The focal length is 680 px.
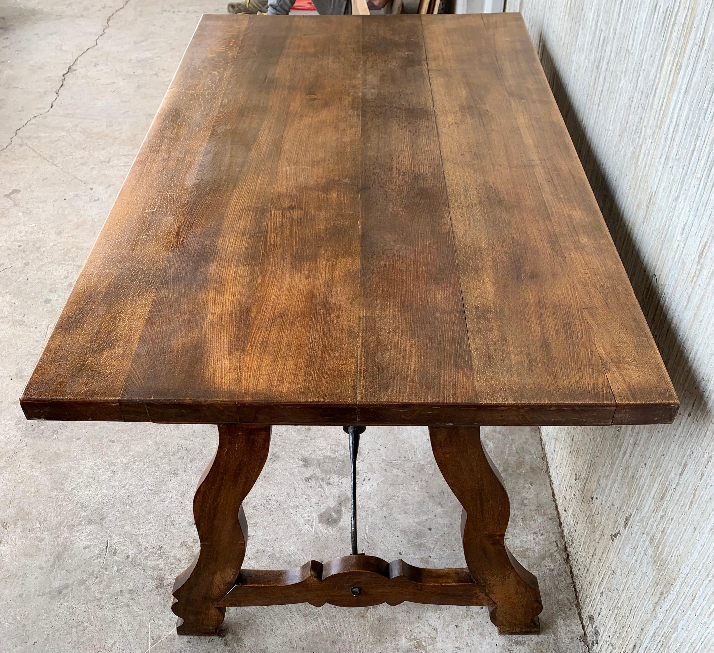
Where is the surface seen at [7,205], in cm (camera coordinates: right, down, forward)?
(-139, -48, 271)

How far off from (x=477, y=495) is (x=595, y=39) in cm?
98

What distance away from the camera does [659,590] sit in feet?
3.54

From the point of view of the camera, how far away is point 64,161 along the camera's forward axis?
9.76ft

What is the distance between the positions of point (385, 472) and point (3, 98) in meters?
2.94

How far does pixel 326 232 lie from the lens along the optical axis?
46.1 inches

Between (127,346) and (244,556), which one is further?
(244,556)

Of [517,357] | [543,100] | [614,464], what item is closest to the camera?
[517,357]

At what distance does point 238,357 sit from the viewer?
0.94 metres

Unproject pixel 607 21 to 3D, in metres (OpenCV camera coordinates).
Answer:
(0.50, -0.61, 1.36)

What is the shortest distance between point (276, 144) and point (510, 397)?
81 centimetres

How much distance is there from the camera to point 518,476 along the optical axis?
5.64ft

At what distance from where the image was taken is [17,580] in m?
1.51

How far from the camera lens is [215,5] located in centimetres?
465

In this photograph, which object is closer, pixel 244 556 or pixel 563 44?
pixel 244 556

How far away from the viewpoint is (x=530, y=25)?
2.11m

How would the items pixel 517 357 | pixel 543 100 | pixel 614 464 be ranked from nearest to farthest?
pixel 517 357 → pixel 614 464 → pixel 543 100

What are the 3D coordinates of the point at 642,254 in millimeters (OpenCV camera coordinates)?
(491, -123, 1173)

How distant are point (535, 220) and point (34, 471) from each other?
139 centimetres

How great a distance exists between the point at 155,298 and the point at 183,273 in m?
0.07

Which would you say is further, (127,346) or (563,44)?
(563,44)

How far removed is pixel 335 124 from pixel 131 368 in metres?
0.80

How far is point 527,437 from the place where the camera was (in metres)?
1.83
